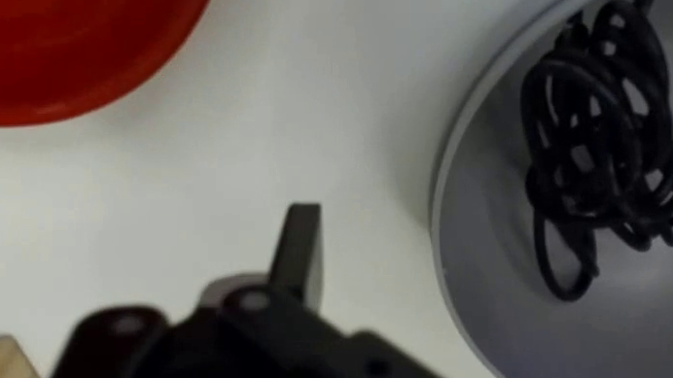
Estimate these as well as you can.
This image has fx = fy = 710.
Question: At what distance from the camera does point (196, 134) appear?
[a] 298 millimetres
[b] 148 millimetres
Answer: a

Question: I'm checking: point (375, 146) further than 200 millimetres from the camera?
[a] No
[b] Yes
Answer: b

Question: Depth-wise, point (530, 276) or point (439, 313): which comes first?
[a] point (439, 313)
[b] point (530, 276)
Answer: b

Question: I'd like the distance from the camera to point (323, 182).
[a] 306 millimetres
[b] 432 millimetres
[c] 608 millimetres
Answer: a

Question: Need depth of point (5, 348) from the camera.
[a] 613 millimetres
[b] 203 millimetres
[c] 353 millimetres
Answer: c

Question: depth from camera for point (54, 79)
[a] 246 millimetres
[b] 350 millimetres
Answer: a

